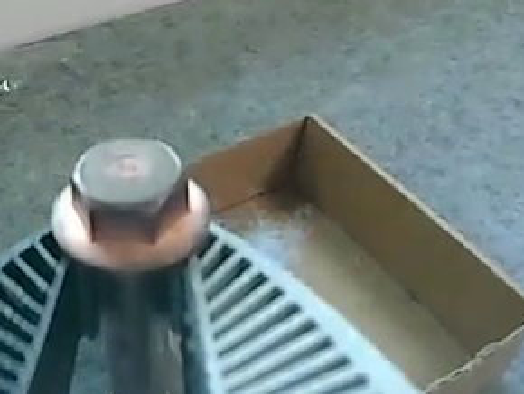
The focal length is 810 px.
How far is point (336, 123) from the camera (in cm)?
52.3
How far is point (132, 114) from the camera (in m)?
0.52
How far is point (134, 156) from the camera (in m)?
0.11
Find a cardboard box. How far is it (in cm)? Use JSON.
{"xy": [295, 190], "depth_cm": 46.9}
